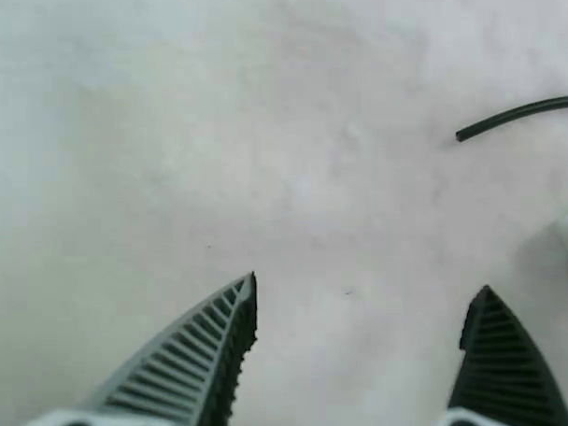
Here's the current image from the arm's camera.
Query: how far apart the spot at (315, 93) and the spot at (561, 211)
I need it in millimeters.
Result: about 96 mm
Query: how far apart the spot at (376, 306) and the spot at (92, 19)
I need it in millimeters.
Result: about 167 mm
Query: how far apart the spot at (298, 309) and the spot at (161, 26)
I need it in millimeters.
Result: about 128 mm
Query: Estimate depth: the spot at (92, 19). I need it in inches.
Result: about 7.1 in
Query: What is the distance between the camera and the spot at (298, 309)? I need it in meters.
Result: about 0.162 m
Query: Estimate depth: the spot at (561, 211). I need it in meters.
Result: about 0.145 m
